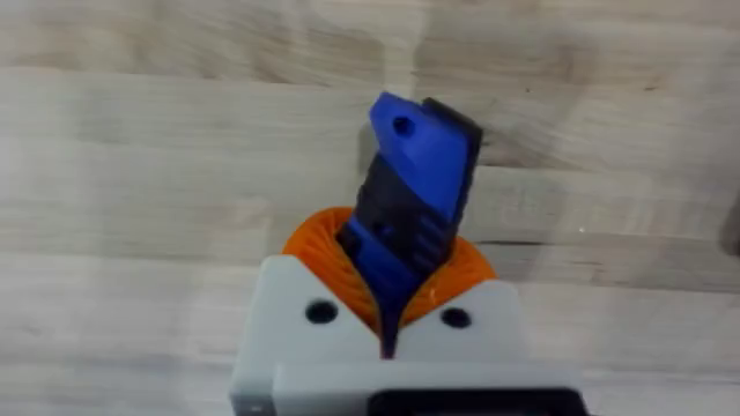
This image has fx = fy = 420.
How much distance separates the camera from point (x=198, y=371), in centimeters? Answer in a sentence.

It's roughly 35.3 cm from the lens.

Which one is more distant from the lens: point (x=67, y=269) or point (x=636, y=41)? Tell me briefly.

Point (x=67, y=269).

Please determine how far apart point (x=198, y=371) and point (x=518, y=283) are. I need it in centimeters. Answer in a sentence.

It's about 27.1 cm.

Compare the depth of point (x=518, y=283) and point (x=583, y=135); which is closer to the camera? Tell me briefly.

Looks like point (x=583, y=135).

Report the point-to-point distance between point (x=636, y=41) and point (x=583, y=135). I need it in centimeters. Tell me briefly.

Roughly 6.2 cm.

